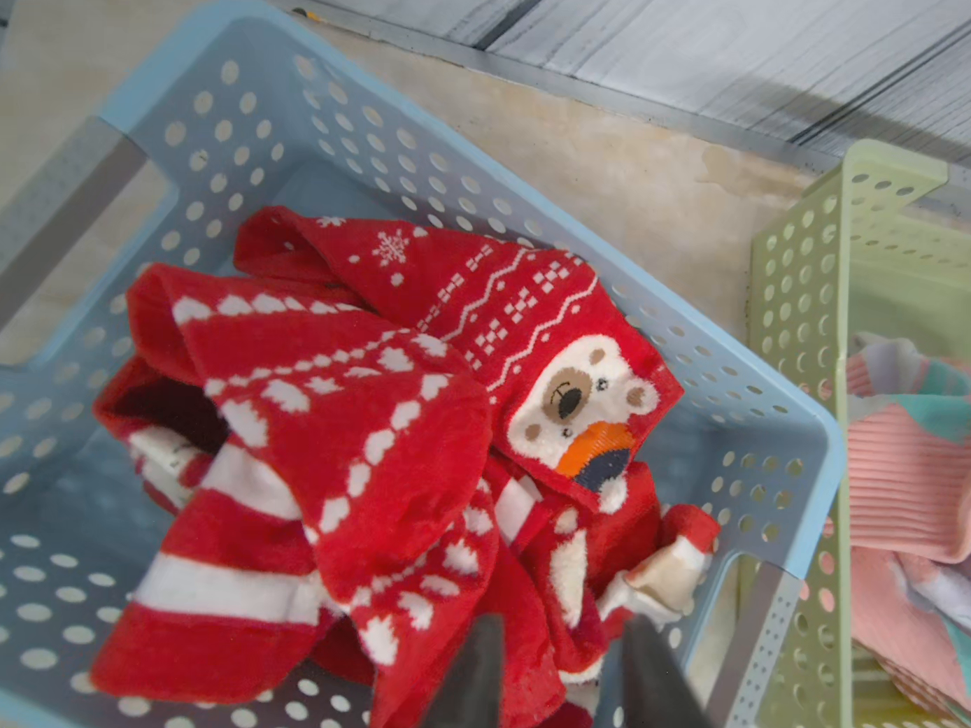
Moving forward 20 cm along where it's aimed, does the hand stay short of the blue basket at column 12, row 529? Nope.
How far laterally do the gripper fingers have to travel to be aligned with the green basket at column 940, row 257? Just about 9.9 in to the right.
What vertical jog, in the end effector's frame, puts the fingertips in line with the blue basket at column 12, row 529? Go 1.8 in down.
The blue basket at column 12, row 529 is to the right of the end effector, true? Nope.
